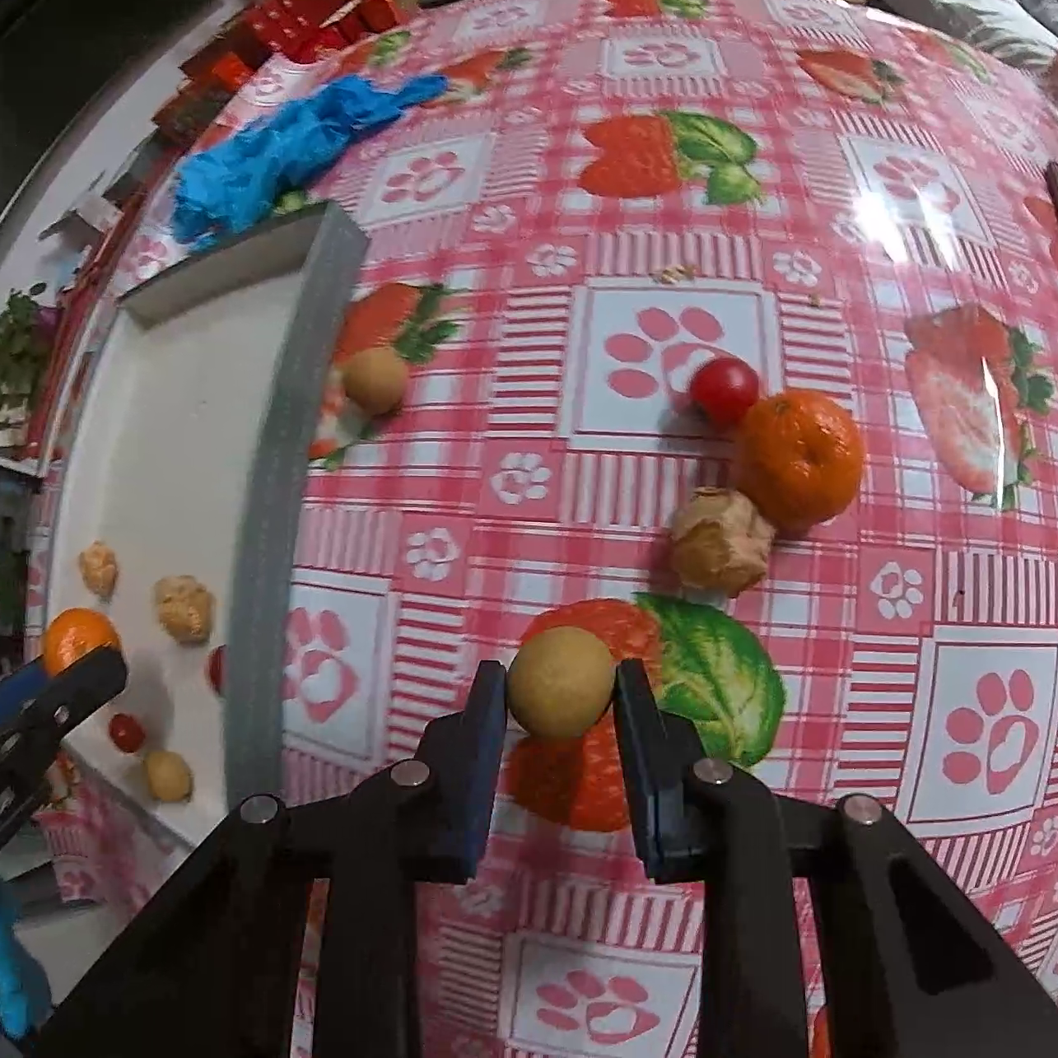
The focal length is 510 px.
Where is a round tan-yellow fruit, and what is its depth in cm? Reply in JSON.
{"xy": [562, 673], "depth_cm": 10.8}
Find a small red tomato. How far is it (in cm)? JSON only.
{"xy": [723, 387], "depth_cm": 15.8}
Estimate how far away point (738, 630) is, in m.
0.159
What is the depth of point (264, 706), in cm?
17.8
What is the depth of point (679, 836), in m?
0.066
